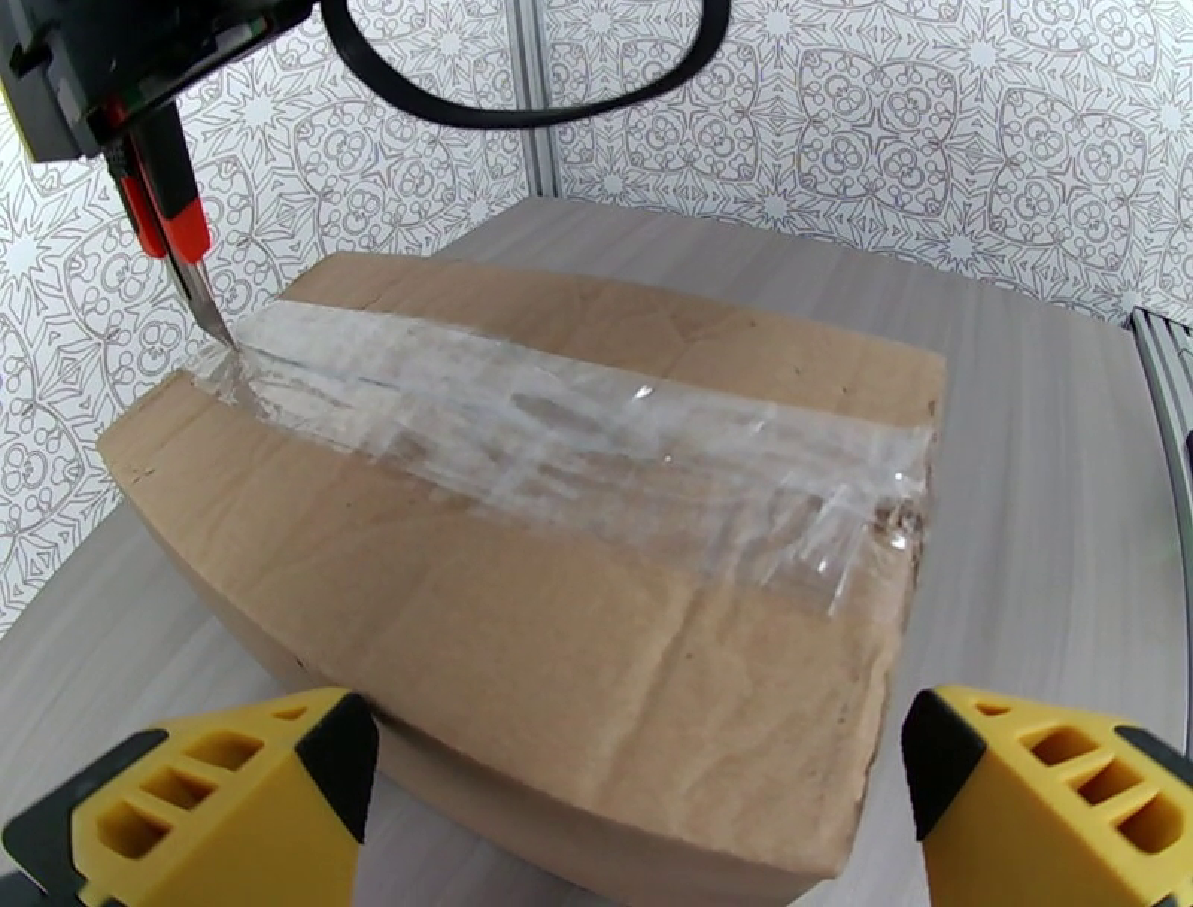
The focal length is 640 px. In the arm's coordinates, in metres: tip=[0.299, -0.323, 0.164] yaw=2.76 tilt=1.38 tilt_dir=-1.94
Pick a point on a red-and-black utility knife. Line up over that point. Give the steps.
Red-and-black utility knife: pixel (164, 209)
Spot straight below the gripper: (659, 886)
Error right in the image ~ -0.126 m
Error up in the image ~ 0.100 m
Image right, in the arm's axes = (cos(yaw), sin(yaw)) = (cos(2.76), sin(2.76)) = (-0.928, 0.372)
Image up, in the arm's axes = (-sin(yaw), cos(yaw)) = (-0.372, -0.928)
Move = error right * image right + error up * image up = -0.126 * (-0.928, 0.372) + 0.100 * (-0.372, -0.928) = (0.080, -0.140) m
Target = tip + move = (0.299, -0.323) + (0.080, -0.140) = (0.379, -0.463) m
Length of the move = sqrt(0.080**2 + (-0.140)**2) = 0.161 m
Lined up before the move (within 0.02 m)? 0.161 >= 0.02, so no
